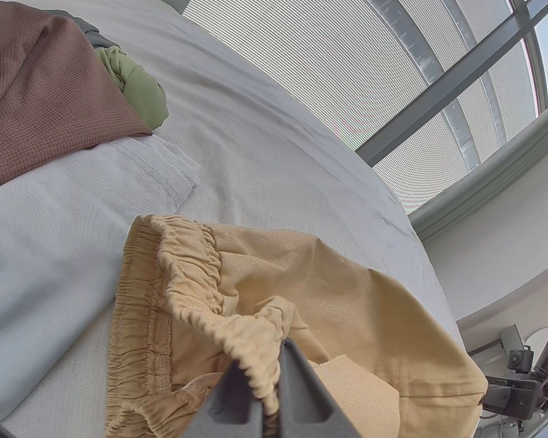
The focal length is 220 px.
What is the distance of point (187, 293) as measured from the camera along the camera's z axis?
0.069 metres

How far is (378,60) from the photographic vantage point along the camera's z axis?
3.295 ft

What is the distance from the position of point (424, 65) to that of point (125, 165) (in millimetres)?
1600

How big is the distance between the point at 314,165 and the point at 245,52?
33.52 inches

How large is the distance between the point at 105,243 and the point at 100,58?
7.99 inches

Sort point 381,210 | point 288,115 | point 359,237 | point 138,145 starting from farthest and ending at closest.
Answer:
point 381,210, point 288,115, point 359,237, point 138,145

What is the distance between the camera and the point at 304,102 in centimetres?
117.1

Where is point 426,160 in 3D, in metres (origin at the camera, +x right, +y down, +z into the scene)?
(1.094, -0.423, 1.394)

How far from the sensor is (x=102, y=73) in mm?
147

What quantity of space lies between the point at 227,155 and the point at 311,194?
0.589 ft

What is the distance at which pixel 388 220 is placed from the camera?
2.507 ft

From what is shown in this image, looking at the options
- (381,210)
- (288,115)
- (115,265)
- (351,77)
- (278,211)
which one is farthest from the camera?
(351,77)

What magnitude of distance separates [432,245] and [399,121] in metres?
1.181

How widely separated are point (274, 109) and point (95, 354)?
0.625m

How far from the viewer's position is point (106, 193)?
124 mm

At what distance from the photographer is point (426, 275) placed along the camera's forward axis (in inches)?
30.62

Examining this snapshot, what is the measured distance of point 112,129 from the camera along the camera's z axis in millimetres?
142

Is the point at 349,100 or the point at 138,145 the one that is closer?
the point at 138,145

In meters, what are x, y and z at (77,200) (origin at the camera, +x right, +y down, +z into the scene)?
(-0.120, -0.012, 0.106)

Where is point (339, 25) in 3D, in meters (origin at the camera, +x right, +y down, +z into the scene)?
(0.335, -0.960, 0.873)

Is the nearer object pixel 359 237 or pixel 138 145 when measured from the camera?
pixel 138 145

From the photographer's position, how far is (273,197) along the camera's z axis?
314 mm
